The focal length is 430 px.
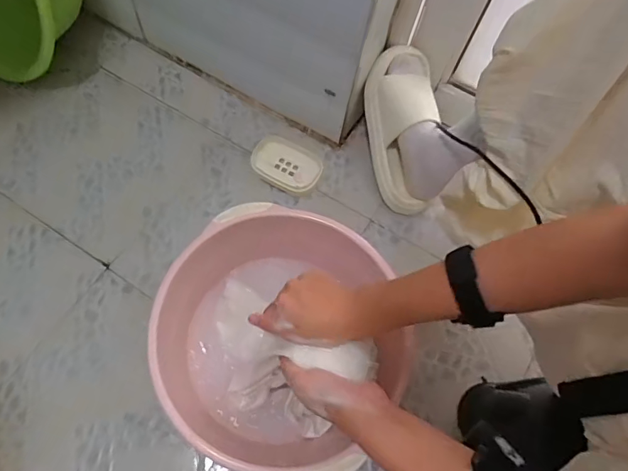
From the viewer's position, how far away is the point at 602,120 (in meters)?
0.392

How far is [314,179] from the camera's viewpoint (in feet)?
2.335

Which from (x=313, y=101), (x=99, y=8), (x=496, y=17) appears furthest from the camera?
(x=99, y=8)

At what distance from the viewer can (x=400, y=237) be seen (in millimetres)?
697

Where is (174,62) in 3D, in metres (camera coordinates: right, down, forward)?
(-0.270, -0.333, 0.817)

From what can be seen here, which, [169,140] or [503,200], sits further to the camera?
[169,140]

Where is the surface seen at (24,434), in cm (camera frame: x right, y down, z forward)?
(-37.9, 26.0, 54.2)

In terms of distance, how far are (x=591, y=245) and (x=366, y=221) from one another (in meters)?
0.423

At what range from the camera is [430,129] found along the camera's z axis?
644mm

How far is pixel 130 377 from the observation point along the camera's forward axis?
58.4cm

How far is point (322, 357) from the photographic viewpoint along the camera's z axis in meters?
0.435

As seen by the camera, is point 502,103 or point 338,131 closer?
point 502,103

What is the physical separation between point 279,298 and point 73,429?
1.161 ft

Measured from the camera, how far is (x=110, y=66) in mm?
803

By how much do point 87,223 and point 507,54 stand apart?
0.626 m

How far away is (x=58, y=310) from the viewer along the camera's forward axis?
618mm

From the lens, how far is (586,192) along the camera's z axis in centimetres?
42.9

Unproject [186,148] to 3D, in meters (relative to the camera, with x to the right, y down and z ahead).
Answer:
(-0.225, -0.153, 0.750)

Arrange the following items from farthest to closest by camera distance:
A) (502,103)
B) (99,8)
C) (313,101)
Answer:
(99,8) → (313,101) → (502,103)

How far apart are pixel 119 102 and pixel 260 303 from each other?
0.469m

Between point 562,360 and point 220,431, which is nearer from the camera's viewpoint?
point 562,360

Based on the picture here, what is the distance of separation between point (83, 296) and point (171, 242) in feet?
0.494

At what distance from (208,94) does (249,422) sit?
22.19 inches
